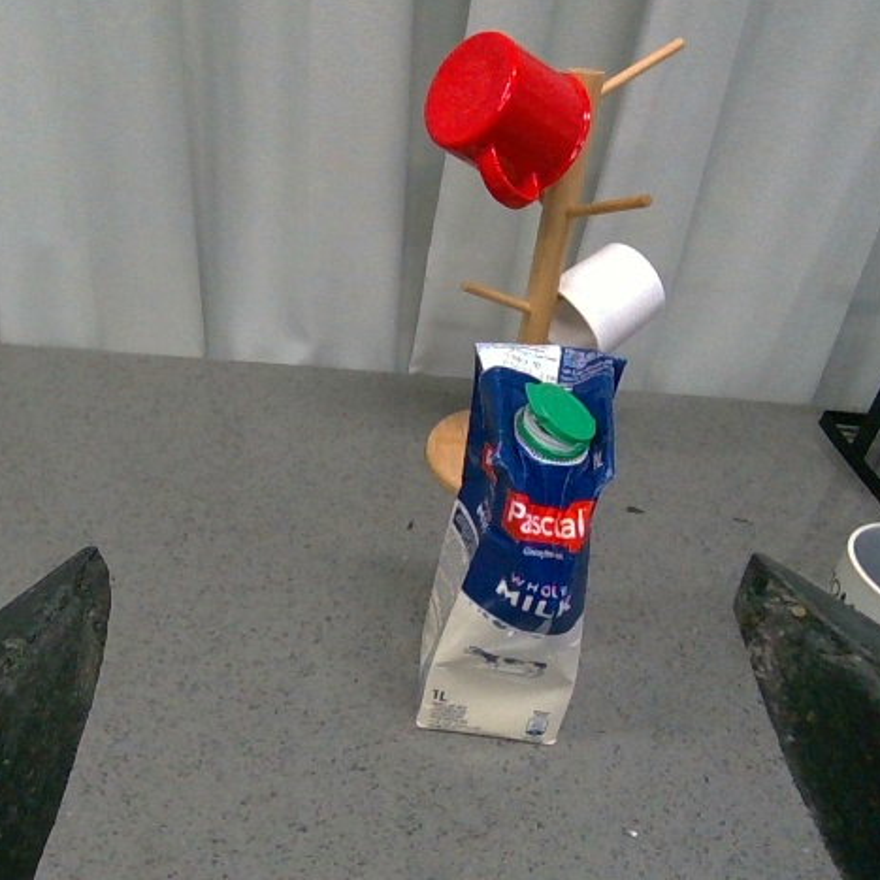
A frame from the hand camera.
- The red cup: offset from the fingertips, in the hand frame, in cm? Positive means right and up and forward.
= [+7.7, +1.7, +35.3]
